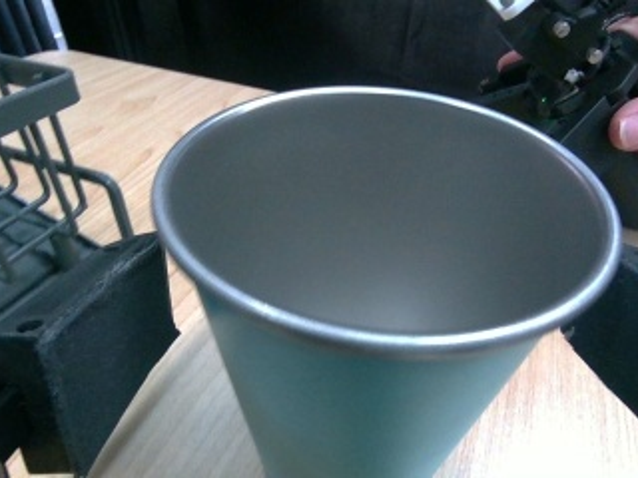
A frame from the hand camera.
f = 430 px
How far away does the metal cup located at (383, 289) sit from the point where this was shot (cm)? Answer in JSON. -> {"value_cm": 14.0}
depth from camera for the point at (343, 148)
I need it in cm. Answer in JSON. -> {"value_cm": 12.1}
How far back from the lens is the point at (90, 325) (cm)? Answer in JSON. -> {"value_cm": 6.9}
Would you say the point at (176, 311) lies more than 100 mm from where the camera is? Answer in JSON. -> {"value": true}
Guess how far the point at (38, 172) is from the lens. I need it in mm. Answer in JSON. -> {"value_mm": 180}
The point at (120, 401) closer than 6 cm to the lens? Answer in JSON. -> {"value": false}
